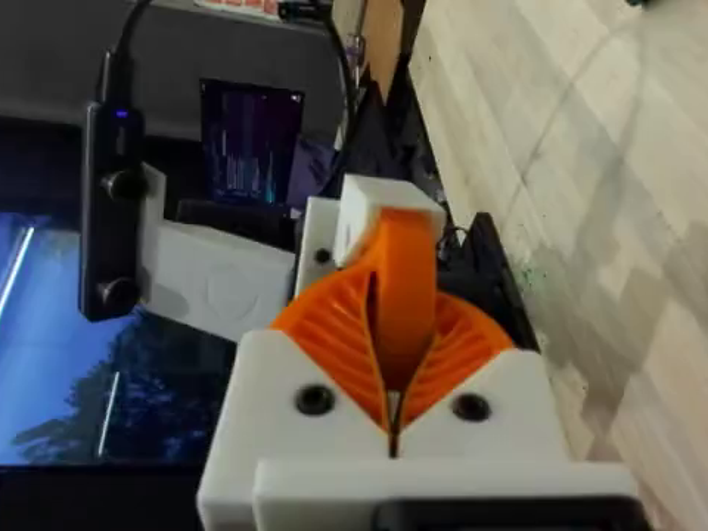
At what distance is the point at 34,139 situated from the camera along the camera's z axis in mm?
3574

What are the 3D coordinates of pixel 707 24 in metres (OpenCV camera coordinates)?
(0.183, -0.125, 0.270)

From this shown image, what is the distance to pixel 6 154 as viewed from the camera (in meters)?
3.50

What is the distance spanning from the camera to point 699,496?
9.96 inches

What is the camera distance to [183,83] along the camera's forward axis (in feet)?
11.03

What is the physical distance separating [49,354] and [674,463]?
135.72 inches

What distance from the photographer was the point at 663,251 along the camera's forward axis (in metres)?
0.29

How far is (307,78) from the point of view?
3323 mm

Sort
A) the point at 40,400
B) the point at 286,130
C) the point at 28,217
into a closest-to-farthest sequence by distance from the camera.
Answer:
1. the point at 286,130
2. the point at 40,400
3. the point at 28,217

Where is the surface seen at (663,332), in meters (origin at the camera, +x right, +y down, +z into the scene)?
(0.166, 0.036, 0.284)

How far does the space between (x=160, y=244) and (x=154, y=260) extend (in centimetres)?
1.1

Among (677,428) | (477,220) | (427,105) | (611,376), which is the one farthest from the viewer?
(427,105)

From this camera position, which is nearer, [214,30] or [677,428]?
[677,428]

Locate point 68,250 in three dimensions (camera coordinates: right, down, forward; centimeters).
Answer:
(-174.6, -9.6, 338.2)

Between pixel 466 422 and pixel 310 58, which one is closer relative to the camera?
pixel 466 422

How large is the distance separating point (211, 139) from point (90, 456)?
1.96m

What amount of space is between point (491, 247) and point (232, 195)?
73.03 inches

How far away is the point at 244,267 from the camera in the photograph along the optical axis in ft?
1.01

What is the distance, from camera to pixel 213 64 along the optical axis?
10.701ft

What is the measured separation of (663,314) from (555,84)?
212 mm

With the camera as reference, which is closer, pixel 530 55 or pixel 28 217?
pixel 530 55

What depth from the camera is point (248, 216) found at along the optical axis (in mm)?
365

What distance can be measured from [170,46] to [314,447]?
350.3 cm
